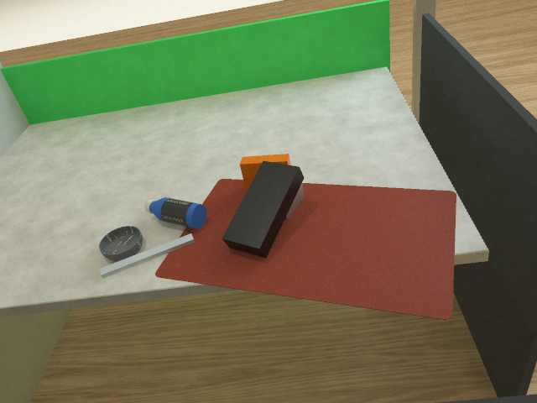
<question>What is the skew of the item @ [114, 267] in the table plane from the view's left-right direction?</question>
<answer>22 degrees.</answer>
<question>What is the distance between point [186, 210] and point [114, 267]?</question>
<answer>18.7 cm.</answer>
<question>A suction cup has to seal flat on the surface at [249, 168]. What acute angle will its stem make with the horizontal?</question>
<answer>2 degrees.</answer>
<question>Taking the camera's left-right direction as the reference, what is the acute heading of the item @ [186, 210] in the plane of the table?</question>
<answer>27 degrees.</answer>
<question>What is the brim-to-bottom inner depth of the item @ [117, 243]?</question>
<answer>2.2 cm.</answer>
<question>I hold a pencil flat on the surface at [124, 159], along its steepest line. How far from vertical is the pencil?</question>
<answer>90 degrees.</answer>
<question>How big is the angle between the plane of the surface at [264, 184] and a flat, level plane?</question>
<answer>19 degrees.</answer>
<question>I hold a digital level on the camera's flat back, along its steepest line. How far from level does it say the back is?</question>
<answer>54 degrees.</answer>
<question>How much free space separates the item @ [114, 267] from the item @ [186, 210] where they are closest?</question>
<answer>1.3 cm.</answer>
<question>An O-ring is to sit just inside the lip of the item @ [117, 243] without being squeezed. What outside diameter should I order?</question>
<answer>8.7 cm.</answer>
